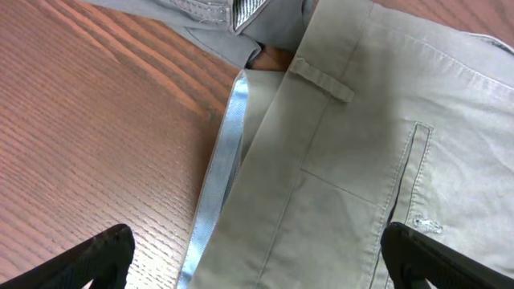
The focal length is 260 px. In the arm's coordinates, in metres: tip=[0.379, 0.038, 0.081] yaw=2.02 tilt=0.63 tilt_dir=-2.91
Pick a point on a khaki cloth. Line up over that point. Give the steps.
Khaki cloth: at (362, 160)
Spot straight below the gripper: (238, 214)
Error right in the image ~ 0.089 m
Error up in the image ~ 0.037 m
Image right, in the arm's axes = (cos(yaw), sin(yaw)) = (cos(2.02), sin(2.02)) = (-0.434, 0.901)
Image up, in the arm's axes = (-sin(yaw), cos(yaw)) = (-0.901, -0.434)
Move = error right * image right + error up * image up = 0.089 * (-0.434, 0.901) + 0.037 * (-0.901, -0.434) = (-0.072, 0.064) m
New position = tip + move = (0.379, 0.038) + (-0.072, 0.064) = (0.307, 0.102) m
Distance to move = sqrt((-0.072)**2 + 0.064**2) = 0.096 m
Lined up to begin with (within 0.02 m)? 0.096 >= 0.02, so no
